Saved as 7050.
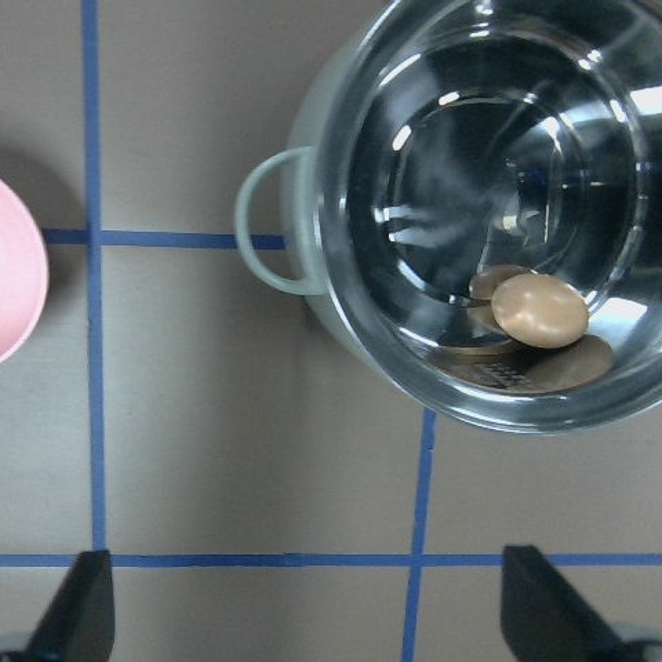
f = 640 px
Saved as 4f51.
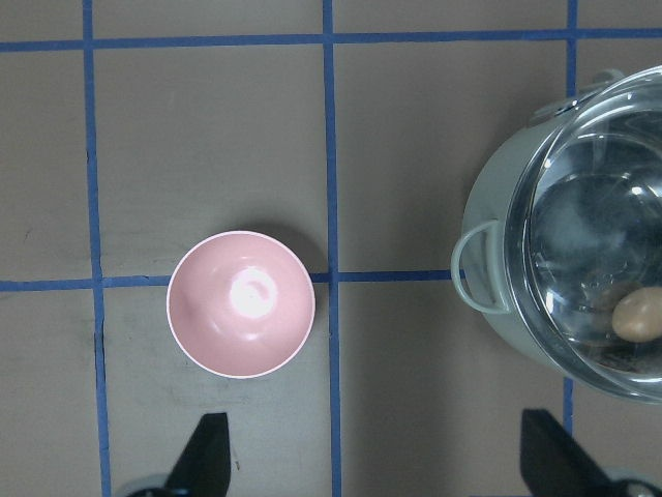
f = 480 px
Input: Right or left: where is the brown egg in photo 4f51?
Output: Right.
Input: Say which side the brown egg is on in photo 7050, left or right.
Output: Right.
